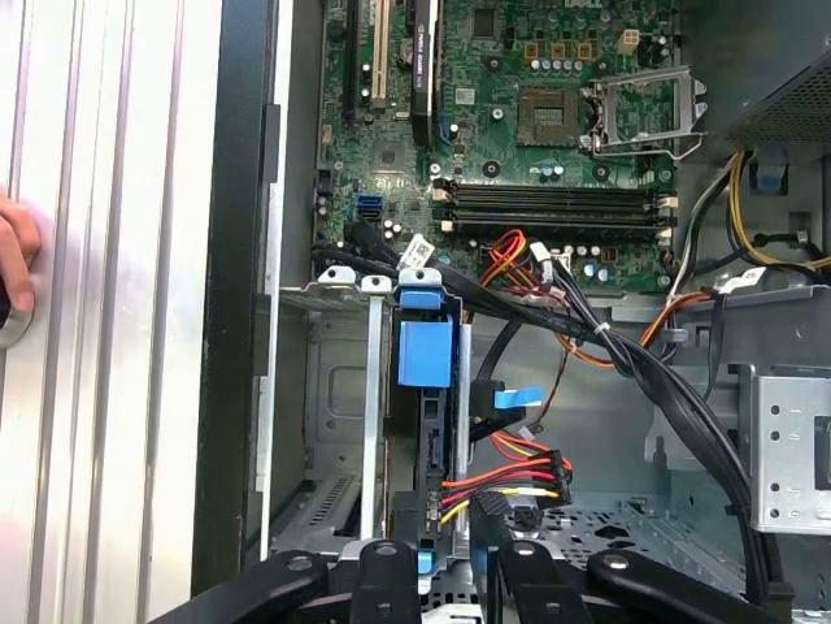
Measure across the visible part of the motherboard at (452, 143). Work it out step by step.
Physical span ≈ 22.8 cm
Edges: (319, 141), (657, 147)
Apparent span = √((657 - 319)² + (147 - 141)²) = 338 px
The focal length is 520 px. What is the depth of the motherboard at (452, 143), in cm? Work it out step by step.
Depth = focal length × physical span / apparent span = 520 × 22.8 / 338 = 35.1 cm
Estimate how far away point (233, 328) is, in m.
0.196
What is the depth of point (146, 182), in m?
0.381
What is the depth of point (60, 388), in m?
0.376
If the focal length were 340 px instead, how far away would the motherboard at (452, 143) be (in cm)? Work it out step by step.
Depth = focal length × physical span / apparent span = 340 × 22.8 / 338 = 22.9 cm
